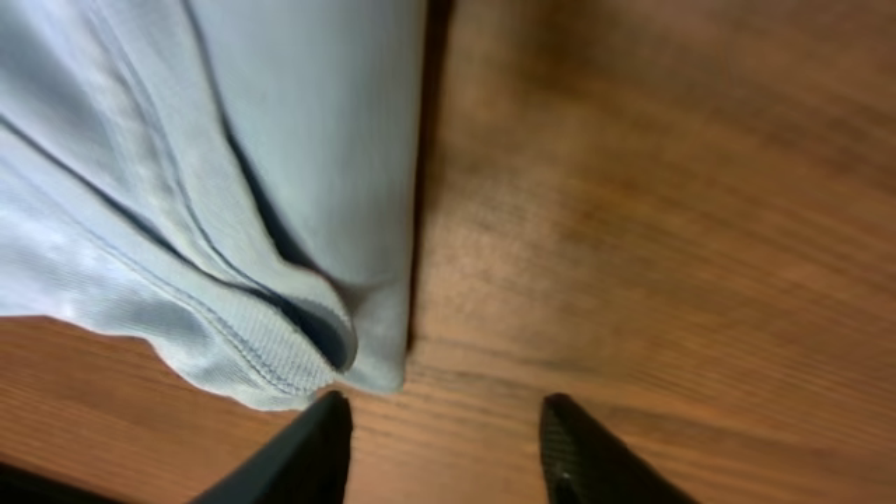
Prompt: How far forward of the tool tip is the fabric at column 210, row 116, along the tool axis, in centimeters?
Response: 2.3 centimeters.

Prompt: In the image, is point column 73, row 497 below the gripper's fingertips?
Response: Yes.

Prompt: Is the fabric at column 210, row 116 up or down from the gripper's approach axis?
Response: Up.

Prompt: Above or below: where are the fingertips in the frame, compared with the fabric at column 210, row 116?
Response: Below.

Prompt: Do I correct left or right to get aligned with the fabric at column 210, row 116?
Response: Left.

